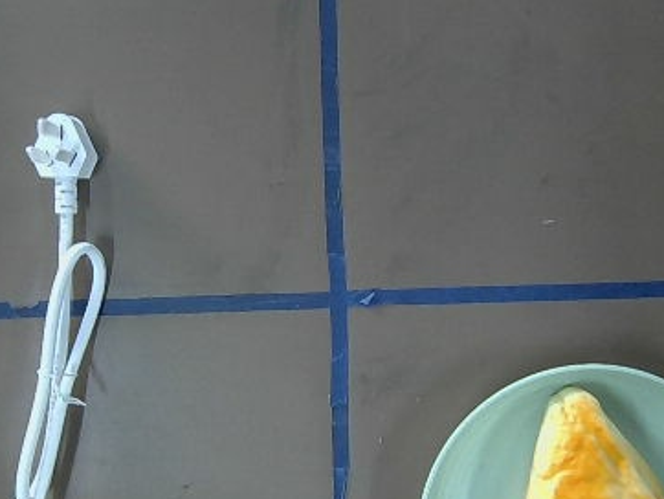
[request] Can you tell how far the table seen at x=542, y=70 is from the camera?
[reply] 499 mm
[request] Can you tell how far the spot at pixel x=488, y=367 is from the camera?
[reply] 502 mm
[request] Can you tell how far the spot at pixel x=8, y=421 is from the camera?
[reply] 502 mm
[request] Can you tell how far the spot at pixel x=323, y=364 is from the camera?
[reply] 502 mm
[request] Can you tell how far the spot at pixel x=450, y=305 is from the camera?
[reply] 502 mm
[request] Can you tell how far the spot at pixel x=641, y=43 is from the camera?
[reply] 499 mm
